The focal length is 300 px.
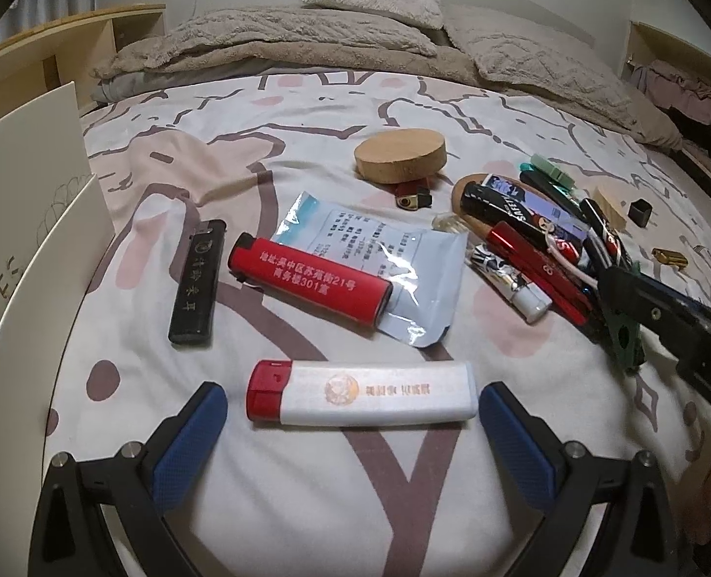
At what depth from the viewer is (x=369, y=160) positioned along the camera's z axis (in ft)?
0.62

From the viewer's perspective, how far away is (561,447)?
0.06 metres

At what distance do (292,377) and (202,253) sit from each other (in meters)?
0.09

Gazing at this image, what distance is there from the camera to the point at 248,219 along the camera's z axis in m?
0.17

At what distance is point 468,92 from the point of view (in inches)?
16.66

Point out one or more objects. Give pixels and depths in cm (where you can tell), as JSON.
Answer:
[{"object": "red cap", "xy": [269, 392], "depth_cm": 9.1}, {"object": "cork lid", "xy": [400, 154], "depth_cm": 18.5}, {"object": "red lighter", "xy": [310, 283], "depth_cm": 12.1}, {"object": "white box", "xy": [22, 239]}, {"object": "black lighter", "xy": [198, 288], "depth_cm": 12.6}, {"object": "plastic pouch", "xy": [393, 259], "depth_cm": 13.5}]

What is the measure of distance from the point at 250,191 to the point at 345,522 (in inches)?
7.58

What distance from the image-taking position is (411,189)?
7.34 inches

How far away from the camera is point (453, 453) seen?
0.280 ft

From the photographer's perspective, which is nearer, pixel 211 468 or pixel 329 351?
pixel 211 468

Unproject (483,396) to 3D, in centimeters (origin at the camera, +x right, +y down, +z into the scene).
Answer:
(4.6, 3.8, 9.5)

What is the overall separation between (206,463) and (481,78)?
2.669 ft

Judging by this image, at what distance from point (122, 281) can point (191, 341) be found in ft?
0.23

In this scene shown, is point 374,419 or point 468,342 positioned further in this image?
point 468,342

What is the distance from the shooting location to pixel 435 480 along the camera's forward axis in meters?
0.08

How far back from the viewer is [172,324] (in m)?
0.11

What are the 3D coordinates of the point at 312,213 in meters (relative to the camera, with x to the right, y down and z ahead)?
(-0.024, -0.041, 0.161)
